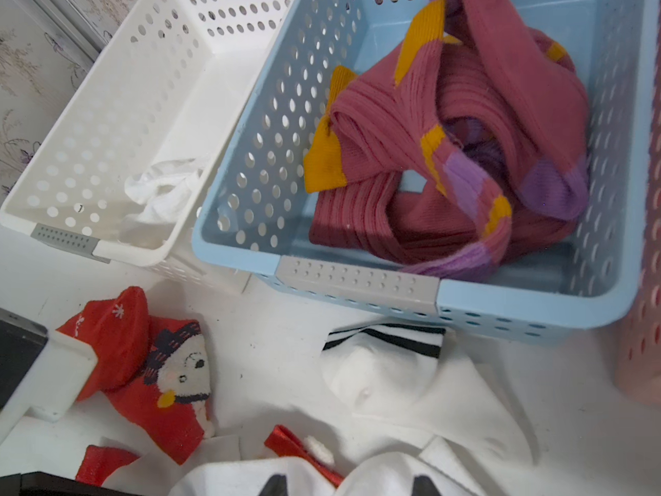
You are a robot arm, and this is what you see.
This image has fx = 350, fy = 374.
Would the fingers be to the left of the white basket at (160, 100) in this picture?
no
Relative to the white basket at (160, 100), where is the blue basket at (345, 25) along the camera's left/right, up/down and forward/back axes? Report lengths in m.
right: 0.203, up: 0.019, back: 0.078
